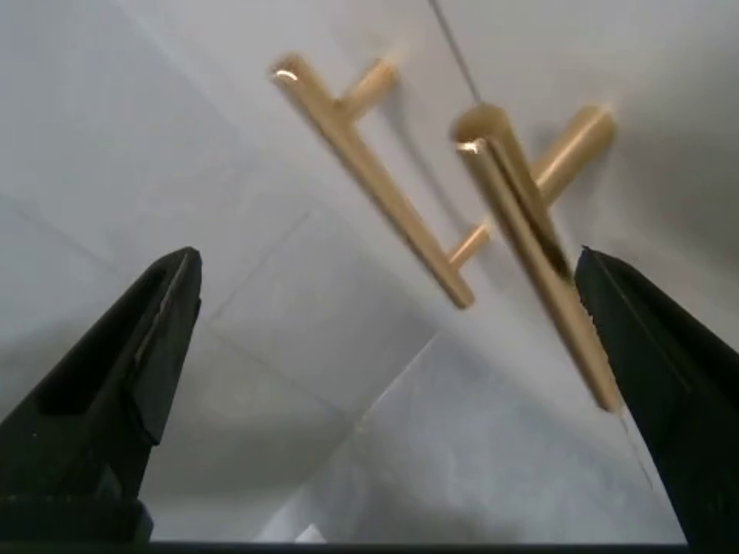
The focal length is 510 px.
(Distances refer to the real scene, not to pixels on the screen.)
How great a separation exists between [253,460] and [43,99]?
0.62 m

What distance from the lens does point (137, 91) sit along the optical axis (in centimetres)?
43.8

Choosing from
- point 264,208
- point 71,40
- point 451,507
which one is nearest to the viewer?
point 71,40

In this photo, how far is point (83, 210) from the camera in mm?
464

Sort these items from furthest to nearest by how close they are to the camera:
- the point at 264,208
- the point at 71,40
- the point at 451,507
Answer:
the point at 451,507
the point at 264,208
the point at 71,40

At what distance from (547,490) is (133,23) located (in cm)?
75.5

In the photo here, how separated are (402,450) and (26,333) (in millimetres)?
604

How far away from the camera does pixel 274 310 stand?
0.64m

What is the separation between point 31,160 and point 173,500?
1.870 ft

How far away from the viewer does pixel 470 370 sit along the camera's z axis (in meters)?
0.88

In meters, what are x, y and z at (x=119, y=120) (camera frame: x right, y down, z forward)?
(-0.224, -0.140, 0.442)

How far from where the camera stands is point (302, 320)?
2.292 ft

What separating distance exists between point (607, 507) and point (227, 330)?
21.80 inches

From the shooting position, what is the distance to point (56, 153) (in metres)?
0.43

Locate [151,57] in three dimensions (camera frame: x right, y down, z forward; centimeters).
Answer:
(-18.9, -19.1, 43.0)

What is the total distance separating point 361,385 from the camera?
89.3 cm

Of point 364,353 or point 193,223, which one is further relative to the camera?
point 364,353

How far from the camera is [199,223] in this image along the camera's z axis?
524mm

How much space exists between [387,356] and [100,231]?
533 mm

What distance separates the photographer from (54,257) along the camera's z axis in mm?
473

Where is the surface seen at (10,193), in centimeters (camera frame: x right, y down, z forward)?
(-31.3, -7.3, 42.8)

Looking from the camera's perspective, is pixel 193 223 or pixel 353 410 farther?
pixel 353 410
